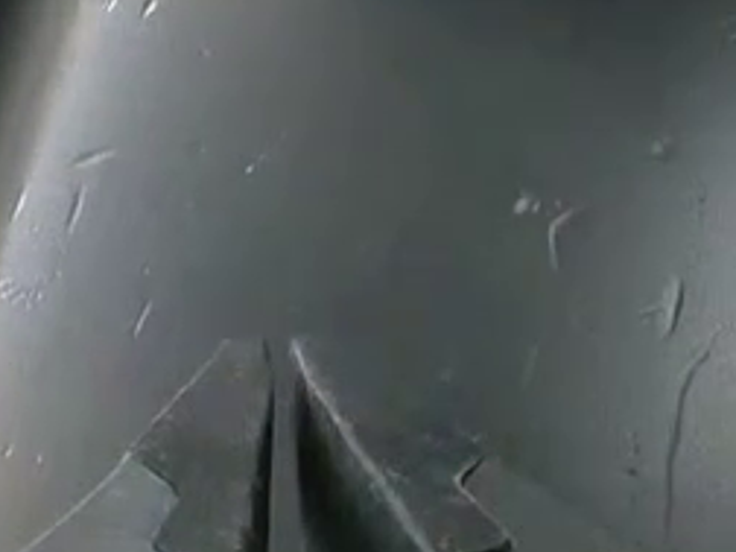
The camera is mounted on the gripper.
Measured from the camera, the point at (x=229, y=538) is 2.5 in away.
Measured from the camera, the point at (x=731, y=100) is 6.6 in away.
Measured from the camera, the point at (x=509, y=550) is 2.5 in away.
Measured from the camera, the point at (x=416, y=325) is 6.7 in away.
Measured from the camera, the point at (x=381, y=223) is 7.0 in away.
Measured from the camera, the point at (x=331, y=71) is 7.5 in away.
